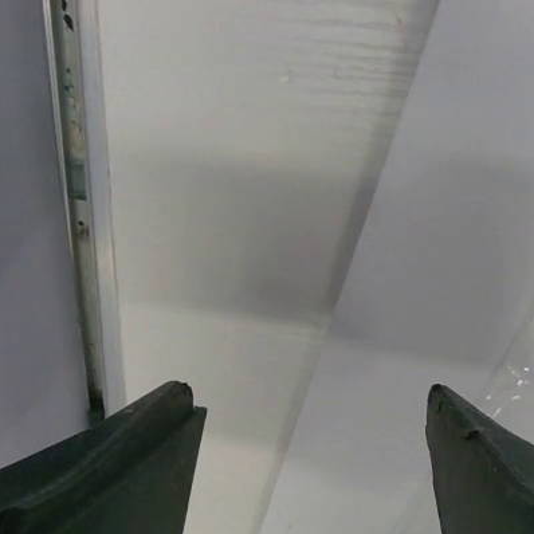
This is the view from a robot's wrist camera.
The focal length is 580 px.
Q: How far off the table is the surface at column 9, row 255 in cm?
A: Approx. 0.0 cm.
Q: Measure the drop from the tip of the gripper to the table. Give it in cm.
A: Approx. 3.4 cm.
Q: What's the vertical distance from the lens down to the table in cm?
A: Approx. 15.7 cm.
